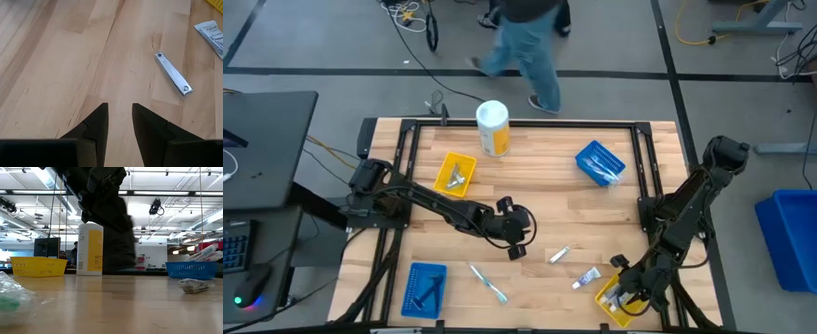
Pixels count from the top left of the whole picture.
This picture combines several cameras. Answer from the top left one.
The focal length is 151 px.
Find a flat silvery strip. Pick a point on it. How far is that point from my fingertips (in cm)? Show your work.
Where the fingertips would meet: pixel (121, 111), depth ~ 11.0 cm
Flat silvery strip: pixel (173, 73), depth ~ 22.6 cm
Ahead = object depth - fingertip depth = 22.6 - 11.0 = 11.6 cm
Right of the fingertips ~ 9.0 cm
Down from the fingertips ~ -3.6 cm
Distance = sqrt(ahead**2 + right**2 + down**2) = sqrt(11.6**2 + 9.0**2 + (-3.6)**2) = 15.1 cm
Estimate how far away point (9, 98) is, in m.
0.22
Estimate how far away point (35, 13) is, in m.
0.28
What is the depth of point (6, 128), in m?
0.20
